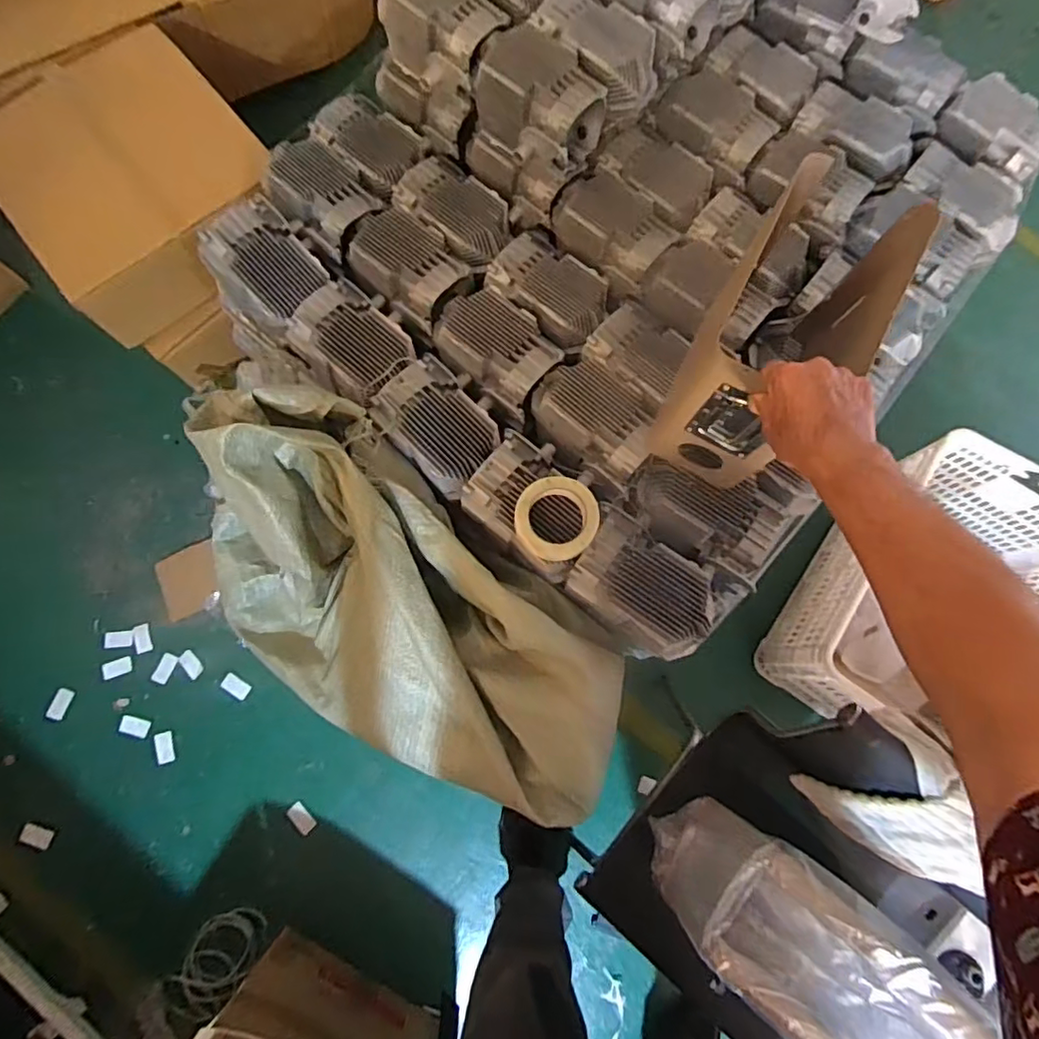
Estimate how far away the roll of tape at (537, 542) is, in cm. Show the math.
Opposite edges: (557, 475), (557, 563)
True span ≈ 12.1 cm
Apparent span = 563 − 475 = 88 px
Focal length ≈ 580 px
Distance from the camera = focal length × true span / apparent span = 580 × 12.1 / 88 = 79.8 cm
